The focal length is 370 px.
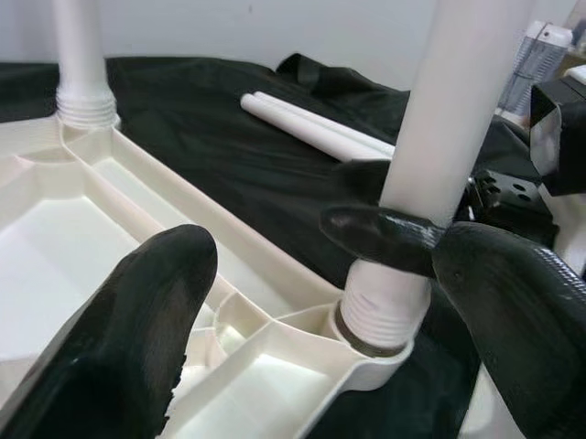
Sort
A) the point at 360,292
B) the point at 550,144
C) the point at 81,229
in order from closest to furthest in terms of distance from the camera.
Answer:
1. the point at 550,144
2. the point at 360,292
3. the point at 81,229

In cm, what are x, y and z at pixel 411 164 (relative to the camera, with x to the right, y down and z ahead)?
(5.4, -2.6, 17.6)

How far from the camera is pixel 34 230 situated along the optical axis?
269 millimetres

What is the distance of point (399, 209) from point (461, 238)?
96mm

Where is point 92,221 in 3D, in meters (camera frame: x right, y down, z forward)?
(-0.162, 0.002, 0.291)

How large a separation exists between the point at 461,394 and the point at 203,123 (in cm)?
43.7

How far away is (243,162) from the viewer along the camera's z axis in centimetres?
45.1

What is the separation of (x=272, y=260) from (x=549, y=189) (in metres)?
0.183

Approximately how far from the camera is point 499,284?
0.074m

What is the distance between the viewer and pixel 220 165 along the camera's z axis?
1.417 ft

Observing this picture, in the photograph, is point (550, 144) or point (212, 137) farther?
point (212, 137)

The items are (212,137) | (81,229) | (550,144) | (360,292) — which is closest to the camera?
(550,144)

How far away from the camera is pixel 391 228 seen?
170 mm

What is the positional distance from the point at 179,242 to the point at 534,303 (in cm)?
7.3

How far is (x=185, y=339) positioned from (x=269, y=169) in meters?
0.380

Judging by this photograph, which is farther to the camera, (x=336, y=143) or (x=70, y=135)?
(x=336, y=143)

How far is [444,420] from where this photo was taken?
9.42 inches

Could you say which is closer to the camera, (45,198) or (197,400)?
(197,400)

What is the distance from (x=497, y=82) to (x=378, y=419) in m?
0.198

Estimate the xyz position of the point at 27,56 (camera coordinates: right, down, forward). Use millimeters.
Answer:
(-329, -199, 447)

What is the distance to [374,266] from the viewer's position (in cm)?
20.3

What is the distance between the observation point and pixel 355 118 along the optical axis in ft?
2.241

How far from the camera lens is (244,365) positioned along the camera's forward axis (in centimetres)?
21.8
